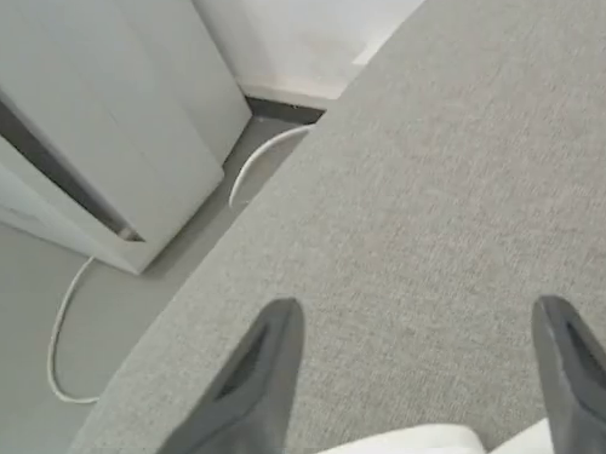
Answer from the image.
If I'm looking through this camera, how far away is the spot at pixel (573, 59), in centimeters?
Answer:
32.4 centimeters.
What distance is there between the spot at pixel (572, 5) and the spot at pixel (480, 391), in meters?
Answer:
0.285 meters.
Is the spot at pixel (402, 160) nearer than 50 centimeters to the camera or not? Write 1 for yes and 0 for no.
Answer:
1
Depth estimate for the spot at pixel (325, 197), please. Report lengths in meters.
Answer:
0.325 meters.
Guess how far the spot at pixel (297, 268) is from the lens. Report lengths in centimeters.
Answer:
29.5 centimeters.
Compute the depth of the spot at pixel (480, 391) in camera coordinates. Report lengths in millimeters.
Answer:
210 millimeters.
